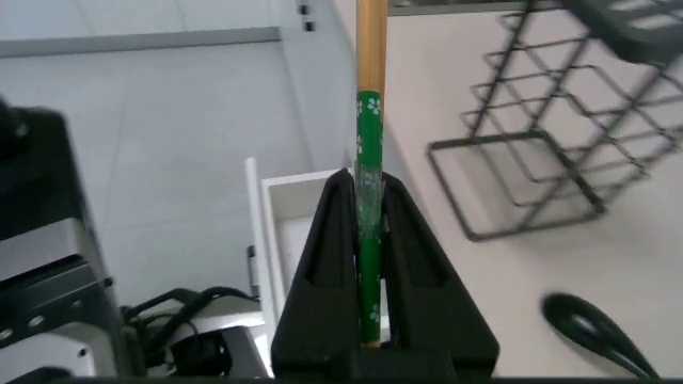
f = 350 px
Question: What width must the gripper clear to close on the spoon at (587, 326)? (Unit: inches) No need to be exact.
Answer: about 1 in

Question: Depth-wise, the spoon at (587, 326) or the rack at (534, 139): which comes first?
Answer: the spoon

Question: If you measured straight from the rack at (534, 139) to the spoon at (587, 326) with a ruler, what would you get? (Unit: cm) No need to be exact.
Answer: about 22 cm

